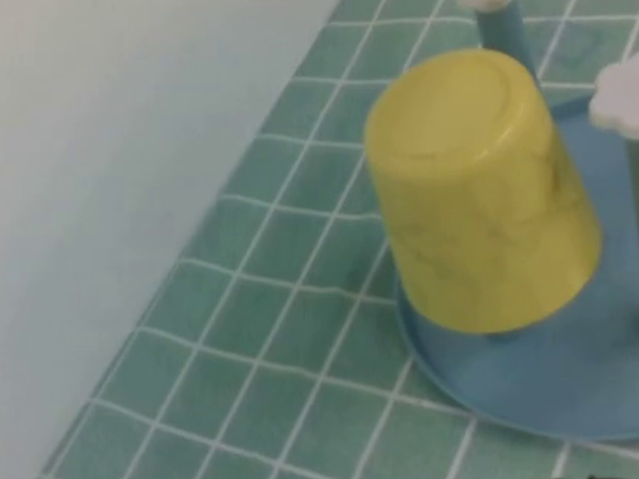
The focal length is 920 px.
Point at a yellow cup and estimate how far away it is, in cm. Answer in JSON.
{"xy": [487, 210], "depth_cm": 29.8}
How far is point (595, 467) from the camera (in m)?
0.352
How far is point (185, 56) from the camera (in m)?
0.481
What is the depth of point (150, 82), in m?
0.466
